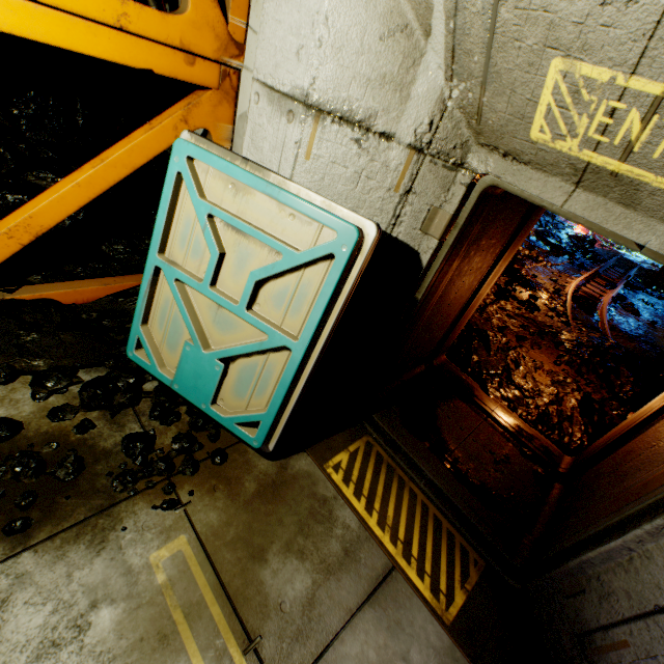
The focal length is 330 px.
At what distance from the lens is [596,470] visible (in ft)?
10.3

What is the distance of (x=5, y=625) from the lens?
5.65 ft

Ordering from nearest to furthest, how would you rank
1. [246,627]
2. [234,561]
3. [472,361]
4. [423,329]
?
1. [246,627]
2. [234,561]
3. [423,329]
4. [472,361]

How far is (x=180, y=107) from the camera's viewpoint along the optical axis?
300 cm

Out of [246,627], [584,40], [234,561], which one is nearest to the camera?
[584,40]

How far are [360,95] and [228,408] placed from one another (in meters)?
2.43

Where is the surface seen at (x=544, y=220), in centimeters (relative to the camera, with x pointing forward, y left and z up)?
(1433, -916, 481)

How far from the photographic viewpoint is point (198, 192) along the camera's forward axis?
7.64 ft

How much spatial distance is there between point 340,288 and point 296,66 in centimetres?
140

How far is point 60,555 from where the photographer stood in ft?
6.52

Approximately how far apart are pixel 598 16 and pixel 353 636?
336cm

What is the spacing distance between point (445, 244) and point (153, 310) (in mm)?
2432

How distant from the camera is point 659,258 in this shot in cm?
169

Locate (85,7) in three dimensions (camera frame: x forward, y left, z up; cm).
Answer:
(224, 166, 219)

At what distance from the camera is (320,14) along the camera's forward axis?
1865mm

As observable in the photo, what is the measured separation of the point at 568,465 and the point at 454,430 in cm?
132

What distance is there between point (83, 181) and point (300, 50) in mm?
2130

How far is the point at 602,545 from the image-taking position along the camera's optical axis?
82.7 inches

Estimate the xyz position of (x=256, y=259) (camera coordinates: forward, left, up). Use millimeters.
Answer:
(2355, 534, 512)

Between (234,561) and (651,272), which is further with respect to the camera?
(651,272)

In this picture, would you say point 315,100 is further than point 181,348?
No

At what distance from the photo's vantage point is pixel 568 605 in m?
2.26

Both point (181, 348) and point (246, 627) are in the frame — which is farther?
point (181, 348)
